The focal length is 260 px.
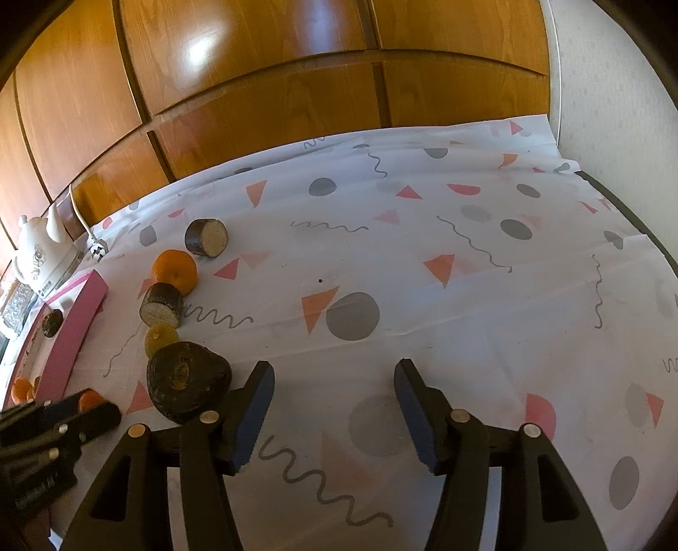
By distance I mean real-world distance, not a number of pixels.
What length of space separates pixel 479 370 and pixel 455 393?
18 millimetres

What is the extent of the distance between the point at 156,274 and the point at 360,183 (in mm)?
215

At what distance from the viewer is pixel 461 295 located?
14.4cm

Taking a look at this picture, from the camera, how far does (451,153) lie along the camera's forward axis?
0.24 meters

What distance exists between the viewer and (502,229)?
0.592 ft

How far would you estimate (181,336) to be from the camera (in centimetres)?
16.3

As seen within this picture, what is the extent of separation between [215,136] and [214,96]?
0.07m

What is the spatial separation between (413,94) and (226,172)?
13.03 inches

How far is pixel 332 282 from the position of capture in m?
0.17

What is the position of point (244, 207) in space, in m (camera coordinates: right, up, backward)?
(-0.098, 0.097, -0.265)

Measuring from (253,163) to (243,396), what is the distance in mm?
381

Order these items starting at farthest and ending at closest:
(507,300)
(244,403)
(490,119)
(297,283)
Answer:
(490,119), (297,283), (507,300), (244,403)

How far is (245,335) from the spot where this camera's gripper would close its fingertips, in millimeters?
61

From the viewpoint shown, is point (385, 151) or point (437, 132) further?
point (437, 132)

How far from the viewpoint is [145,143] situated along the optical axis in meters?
0.31

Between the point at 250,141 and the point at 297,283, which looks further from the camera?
the point at 250,141

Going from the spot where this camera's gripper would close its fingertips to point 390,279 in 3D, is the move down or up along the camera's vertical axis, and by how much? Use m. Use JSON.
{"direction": "up", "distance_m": 0.047}

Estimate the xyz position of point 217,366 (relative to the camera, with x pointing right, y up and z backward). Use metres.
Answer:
(-0.058, -0.035, -0.119)

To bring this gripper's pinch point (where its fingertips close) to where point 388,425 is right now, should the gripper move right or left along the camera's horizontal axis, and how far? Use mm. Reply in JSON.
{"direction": "right", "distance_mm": 23}

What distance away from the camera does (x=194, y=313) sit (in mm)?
178

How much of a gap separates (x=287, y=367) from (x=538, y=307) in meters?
0.15

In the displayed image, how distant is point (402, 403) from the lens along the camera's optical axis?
0.324 ft

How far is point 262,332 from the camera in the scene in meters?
0.15

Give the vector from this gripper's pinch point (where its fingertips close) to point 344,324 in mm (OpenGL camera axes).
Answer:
(5, 20, -16)

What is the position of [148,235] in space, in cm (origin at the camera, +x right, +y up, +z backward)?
(-24.1, 7.9, -27.0)

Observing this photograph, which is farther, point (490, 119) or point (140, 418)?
point (490, 119)

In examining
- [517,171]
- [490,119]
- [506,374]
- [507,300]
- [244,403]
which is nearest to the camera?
[244,403]
